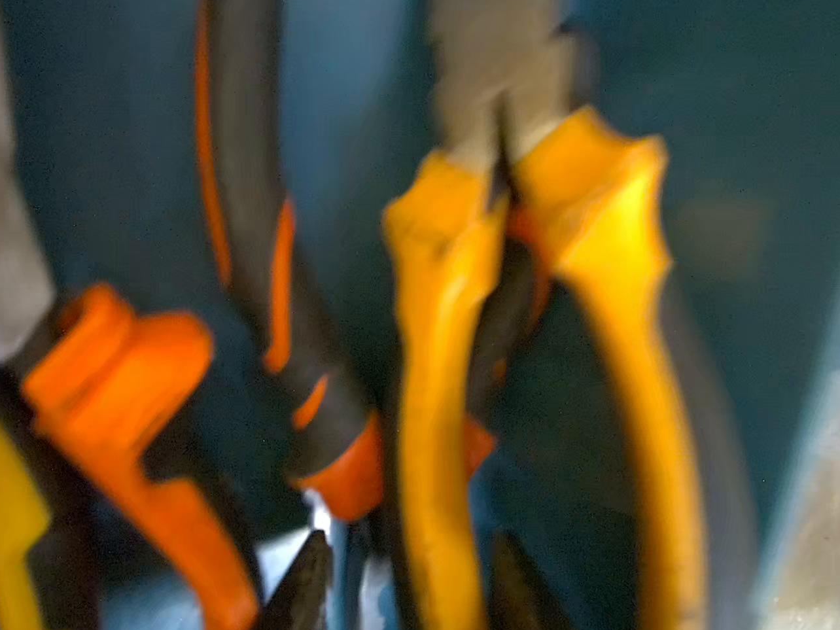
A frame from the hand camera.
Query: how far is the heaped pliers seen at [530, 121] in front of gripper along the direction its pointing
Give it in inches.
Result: 0.5 in.
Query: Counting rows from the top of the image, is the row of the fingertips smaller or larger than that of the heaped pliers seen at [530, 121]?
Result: Larger.
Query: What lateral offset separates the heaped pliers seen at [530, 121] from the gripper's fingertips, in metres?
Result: Right 0.019 m.
